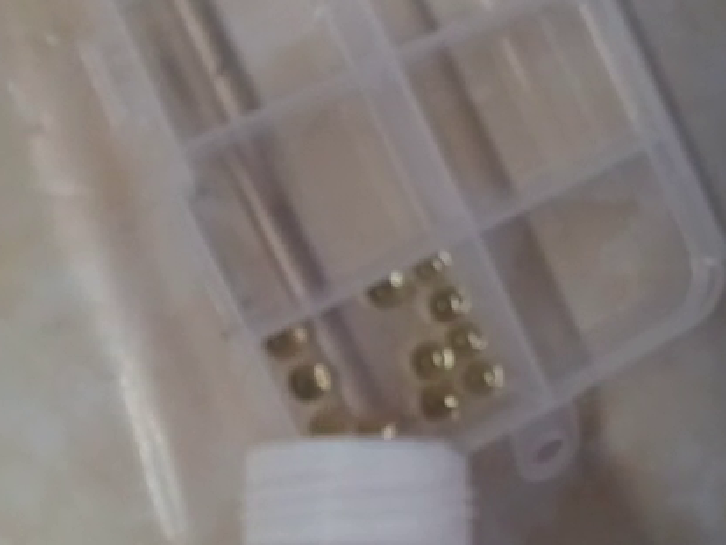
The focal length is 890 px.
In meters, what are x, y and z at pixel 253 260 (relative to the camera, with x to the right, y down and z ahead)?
(-0.016, -0.002, 0.127)

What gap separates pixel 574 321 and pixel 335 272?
0.038 meters

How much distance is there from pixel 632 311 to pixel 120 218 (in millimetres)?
79

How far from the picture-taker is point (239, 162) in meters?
0.126

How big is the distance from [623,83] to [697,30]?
0.017 metres

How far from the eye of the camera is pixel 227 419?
0.415 ft

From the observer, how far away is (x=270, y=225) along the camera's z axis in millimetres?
127

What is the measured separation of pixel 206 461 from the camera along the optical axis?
12.6 centimetres

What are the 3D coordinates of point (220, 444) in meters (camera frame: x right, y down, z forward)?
(-0.020, 0.025, 0.126)

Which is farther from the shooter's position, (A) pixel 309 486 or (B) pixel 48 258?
(B) pixel 48 258

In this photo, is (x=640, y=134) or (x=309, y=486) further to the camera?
(x=640, y=134)

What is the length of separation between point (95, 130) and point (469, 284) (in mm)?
59

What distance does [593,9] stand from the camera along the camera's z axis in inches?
5.37

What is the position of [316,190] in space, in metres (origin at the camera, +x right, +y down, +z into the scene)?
(-0.007, -0.012, 0.128)

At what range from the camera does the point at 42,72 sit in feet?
0.396

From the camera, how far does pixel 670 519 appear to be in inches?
5.52

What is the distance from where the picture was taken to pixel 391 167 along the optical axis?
0.428ft

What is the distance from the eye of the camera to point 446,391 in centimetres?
13.2
